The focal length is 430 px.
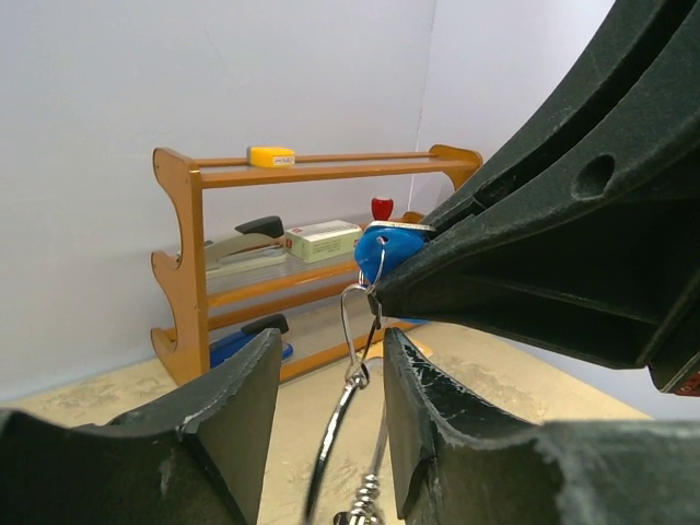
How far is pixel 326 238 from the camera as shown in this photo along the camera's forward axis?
1.993 feet

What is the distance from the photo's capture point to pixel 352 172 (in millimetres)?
527

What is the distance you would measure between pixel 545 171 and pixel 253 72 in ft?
2.00

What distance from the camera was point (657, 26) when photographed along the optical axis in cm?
7.9

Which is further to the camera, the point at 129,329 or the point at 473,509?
the point at 129,329

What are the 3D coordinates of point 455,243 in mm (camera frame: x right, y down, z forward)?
(26, -6, 110)

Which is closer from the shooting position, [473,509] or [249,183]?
[473,509]

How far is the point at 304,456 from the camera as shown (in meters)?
0.48

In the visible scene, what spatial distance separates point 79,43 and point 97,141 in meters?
0.11

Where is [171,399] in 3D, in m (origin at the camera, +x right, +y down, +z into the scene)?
(-0.037, 0.027, 0.084)

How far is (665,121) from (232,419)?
0.303 feet

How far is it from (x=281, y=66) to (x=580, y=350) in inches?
25.00

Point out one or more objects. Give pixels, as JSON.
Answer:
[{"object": "silver keyring", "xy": [328, 448]}, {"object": "thin wire clip", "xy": [356, 328]}]

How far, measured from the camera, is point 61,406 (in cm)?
51.1

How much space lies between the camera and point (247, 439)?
0.09 metres

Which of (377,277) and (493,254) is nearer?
(493,254)

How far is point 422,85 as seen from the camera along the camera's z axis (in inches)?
32.93

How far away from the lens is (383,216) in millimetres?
681
